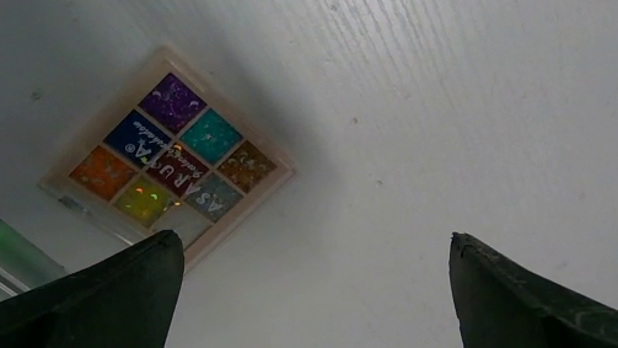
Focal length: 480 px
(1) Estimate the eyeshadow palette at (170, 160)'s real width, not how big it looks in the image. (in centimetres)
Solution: That'd be about 7.1 cm.
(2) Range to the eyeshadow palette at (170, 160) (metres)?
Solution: Somewhere near 0.189 m.
